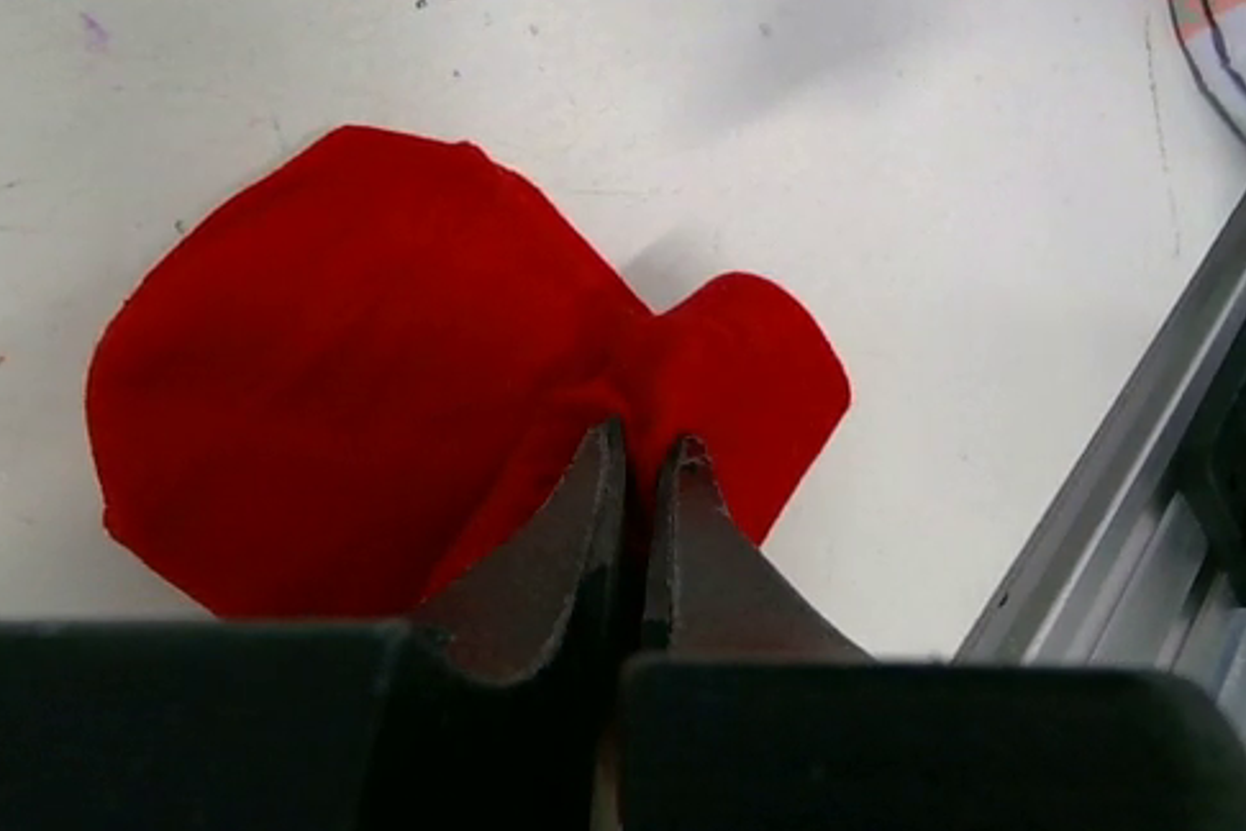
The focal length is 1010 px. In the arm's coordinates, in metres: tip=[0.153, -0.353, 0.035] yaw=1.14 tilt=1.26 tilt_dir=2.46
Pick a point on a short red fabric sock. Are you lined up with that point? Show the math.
Short red fabric sock: pixel (347, 388)
Where the gripper would land if lowered vertically: (561, 478)
Offset right in the image ≈ -0.040 m
Offset up in the image ≈ 0.007 m
Image right, in the arm's axes = (cos(yaw), sin(yaw)) = (cos(1.14), sin(1.14)) = (0.418, 0.909)
Image up, in the arm's axes = (-sin(yaw), cos(yaw)) = (-0.909, 0.418)
Move = offset right × image right + offset up × image up = -0.040 × (0.418, 0.909) + 0.007 × (-0.909, 0.418) = (-0.023, -0.033) m
Target = tip + move = (0.153, -0.353) + (-0.023, -0.033) = (0.130, -0.386) m
Length of the move = √((-0.023)² + (-0.033)²) = 0.040 m
Lined up (within 0.02 m)? 0.040 ≥ 0.02, so no
